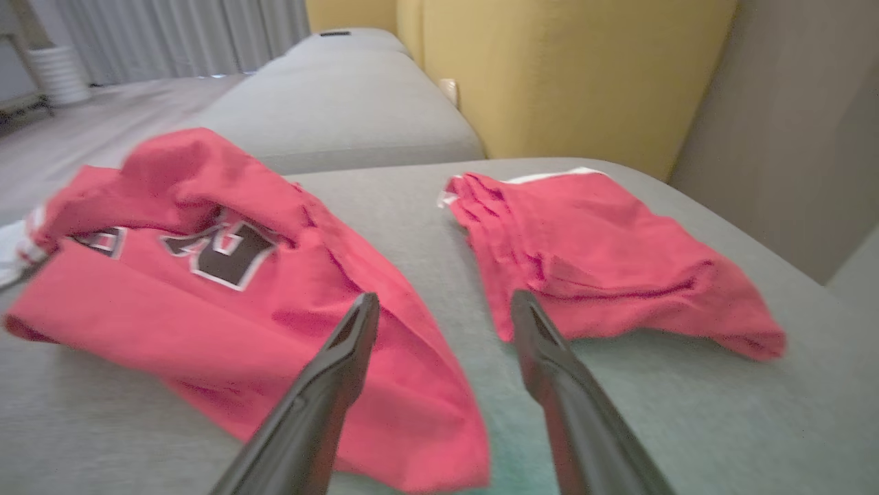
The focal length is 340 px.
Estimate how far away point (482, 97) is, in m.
0.645
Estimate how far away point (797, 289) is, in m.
0.228
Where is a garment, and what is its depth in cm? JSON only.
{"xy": [202, 280], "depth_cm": 18.8}
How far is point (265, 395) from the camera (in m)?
0.146
